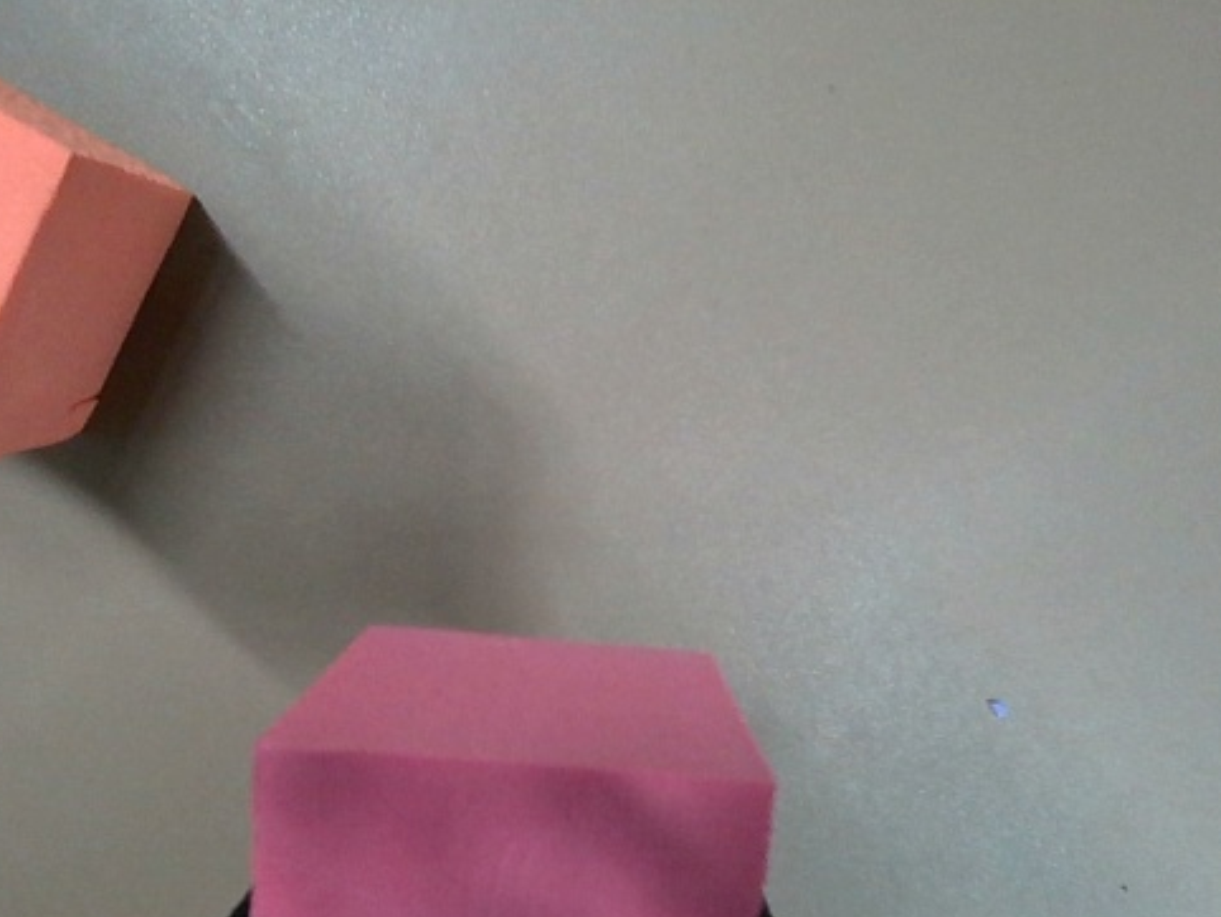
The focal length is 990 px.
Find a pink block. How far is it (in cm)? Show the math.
Location: (510, 829)
Edges: (253, 879), (763, 883)
Apparent span = √((763 - 253)² + (883 - 879)²) = 510 px
Real span ≈ 5.8 cm
Distance from the camera = focal length × real span / apparent span = 990 × 5.8 / 510 = 11.3 cm
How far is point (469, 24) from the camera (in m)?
0.212
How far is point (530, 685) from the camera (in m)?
0.143
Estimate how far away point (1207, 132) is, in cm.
22.3
